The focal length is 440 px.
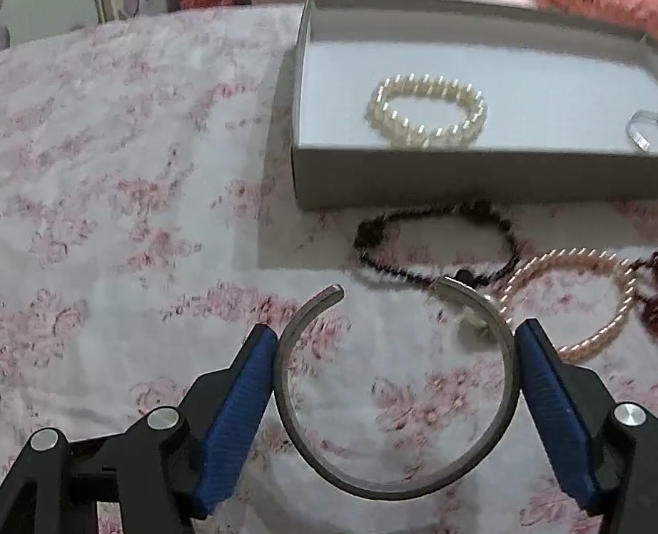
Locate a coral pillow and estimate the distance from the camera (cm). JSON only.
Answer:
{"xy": [634, 5], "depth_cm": 84.4}

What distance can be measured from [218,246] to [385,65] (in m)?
0.18

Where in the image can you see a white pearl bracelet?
(427, 110)

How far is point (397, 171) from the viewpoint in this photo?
0.18 metres

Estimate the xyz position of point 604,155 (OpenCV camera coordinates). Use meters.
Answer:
(0.126, -0.049, 0.169)

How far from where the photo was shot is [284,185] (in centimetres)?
20.8

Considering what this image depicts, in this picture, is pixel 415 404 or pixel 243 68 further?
pixel 243 68

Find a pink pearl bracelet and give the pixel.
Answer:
(569, 304)

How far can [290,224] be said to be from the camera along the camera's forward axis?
193 millimetres

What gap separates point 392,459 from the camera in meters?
0.13

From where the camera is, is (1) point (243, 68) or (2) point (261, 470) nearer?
(2) point (261, 470)

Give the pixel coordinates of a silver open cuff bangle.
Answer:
[398,493]

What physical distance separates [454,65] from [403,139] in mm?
110

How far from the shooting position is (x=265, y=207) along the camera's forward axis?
0.20 meters

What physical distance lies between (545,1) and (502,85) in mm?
1322

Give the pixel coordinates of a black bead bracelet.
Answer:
(434, 246)

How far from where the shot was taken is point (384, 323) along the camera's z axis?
0.16m

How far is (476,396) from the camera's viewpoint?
0.14 meters

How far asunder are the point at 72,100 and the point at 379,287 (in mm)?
269

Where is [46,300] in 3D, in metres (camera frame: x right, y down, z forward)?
(-0.128, 0.018, 0.168)

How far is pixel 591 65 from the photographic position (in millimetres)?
297

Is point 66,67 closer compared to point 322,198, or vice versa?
point 322,198
